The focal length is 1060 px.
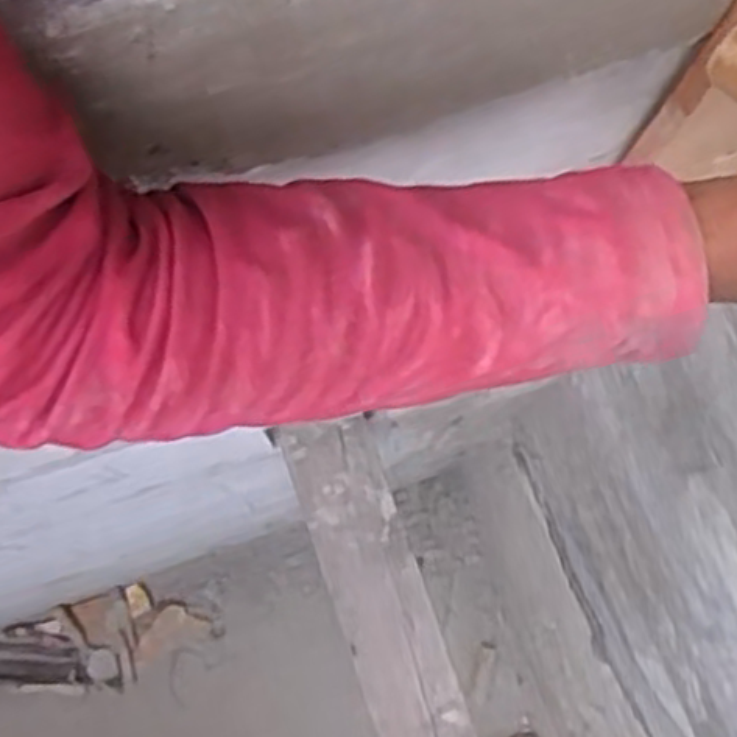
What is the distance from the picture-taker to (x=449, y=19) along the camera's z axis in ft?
1.31

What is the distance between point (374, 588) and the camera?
52.73 inches

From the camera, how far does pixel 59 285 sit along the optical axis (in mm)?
313

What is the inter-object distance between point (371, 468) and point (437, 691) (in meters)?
0.28

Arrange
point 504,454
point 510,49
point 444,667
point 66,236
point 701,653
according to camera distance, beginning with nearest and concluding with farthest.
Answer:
1. point 66,236
2. point 510,49
3. point 444,667
4. point 701,653
5. point 504,454

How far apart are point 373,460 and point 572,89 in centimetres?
90.7

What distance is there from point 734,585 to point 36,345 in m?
1.13

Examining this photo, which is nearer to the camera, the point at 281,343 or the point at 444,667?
the point at 281,343

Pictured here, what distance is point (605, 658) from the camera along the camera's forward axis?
83.49 inches

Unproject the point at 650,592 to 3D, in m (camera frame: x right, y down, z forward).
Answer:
(0.438, 0.346, 1.672)

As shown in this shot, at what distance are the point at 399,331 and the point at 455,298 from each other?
0.02 metres

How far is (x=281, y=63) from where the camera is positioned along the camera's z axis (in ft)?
1.29

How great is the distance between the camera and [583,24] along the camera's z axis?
44.1cm

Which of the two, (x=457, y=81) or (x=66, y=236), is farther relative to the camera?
(x=457, y=81)

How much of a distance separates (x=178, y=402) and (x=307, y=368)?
42 millimetres

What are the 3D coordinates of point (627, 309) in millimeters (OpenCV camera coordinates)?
(83, -19, 338)

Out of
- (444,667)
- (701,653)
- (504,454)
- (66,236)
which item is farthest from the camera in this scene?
(504,454)

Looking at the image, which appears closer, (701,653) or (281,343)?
(281,343)

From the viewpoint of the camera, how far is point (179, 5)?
1.095 ft

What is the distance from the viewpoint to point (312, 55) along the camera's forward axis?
394 mm

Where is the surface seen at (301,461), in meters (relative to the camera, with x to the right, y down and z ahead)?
(-0.085, 0.118, 1.371)

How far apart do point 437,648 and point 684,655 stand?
474 mm

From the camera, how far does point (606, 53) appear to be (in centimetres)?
48.3
